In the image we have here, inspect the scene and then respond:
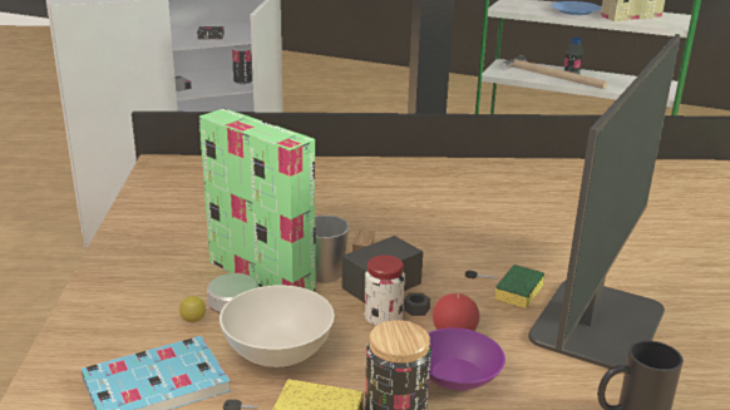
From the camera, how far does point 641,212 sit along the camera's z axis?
145.2 centimetres

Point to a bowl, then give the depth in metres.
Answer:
[276, 324], 1.302 metres

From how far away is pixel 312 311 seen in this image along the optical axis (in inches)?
50.85

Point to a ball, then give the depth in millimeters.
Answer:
(192, 309), 1297 millimeters

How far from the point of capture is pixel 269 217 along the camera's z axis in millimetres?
1339

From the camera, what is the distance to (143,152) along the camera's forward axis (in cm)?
193.5

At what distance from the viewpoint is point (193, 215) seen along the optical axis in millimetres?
1664

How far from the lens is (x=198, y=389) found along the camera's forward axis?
1.14 metres

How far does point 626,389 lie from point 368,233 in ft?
1.84

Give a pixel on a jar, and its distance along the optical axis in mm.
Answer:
(398,375), 1056 mm

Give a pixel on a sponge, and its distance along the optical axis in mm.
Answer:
[519, 286], 1395 mm

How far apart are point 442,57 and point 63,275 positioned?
1372 millimetres

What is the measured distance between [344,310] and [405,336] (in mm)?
298

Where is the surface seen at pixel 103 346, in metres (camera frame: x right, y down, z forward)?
(-0.401, 0.217, 1.257)

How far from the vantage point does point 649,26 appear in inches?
91.44

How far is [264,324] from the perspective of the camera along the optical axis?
4.256 ft

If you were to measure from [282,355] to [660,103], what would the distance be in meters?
0.71

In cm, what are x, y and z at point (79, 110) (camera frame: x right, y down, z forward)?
(-88.8, -29.2, 255.9)
